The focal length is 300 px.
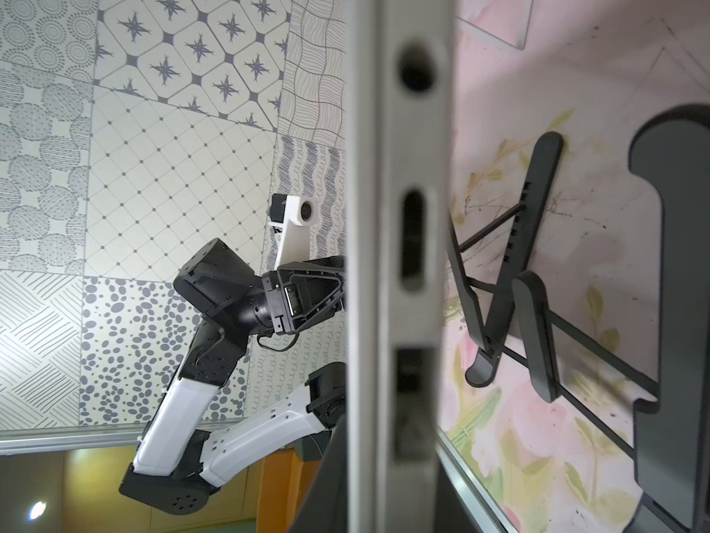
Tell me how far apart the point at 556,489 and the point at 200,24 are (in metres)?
0.901

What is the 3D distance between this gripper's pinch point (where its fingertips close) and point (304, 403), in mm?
439

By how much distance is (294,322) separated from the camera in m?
0.327

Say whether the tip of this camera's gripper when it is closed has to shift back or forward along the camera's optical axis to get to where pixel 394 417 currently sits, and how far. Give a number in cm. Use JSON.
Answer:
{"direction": "back", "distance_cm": 4.9}

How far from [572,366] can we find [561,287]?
0.209 ft

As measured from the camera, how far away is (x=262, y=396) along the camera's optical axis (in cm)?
81.5

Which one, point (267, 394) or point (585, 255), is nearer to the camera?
point (585, 255)

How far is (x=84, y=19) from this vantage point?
0.588 metres

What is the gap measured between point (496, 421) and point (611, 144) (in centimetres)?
27.1

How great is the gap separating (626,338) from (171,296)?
79.5 cm

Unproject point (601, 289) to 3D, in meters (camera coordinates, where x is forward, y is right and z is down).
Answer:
(0.224, 0.198, 0.017)

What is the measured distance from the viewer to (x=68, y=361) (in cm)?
68.5

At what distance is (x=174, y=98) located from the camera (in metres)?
0.645

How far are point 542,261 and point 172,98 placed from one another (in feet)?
2.437

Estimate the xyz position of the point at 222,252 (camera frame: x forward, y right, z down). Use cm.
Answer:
(36.6, -15.5, -1.6)

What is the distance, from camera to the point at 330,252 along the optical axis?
789mm

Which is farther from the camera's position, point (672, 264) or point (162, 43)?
point (162, 43)

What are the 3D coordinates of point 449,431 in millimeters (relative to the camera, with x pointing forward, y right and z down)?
(393, 128, 205)

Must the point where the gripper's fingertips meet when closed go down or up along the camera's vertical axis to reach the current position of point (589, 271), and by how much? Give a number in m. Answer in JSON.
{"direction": "up", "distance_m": 0.045}

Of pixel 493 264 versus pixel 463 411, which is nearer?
pixel 493 264

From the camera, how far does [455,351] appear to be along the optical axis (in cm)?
39.8

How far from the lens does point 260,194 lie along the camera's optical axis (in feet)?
2.364

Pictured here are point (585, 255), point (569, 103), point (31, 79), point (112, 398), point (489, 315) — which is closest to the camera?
point (585, 255)

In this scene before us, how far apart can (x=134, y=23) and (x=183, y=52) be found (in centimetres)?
8.8

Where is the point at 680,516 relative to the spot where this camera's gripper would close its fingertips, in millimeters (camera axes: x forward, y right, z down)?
(57, 171, 79)

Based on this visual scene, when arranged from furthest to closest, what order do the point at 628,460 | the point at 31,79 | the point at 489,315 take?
the point at 31,79 > the point at 489,315 > the point at 628,460

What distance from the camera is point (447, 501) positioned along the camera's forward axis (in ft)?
0.196
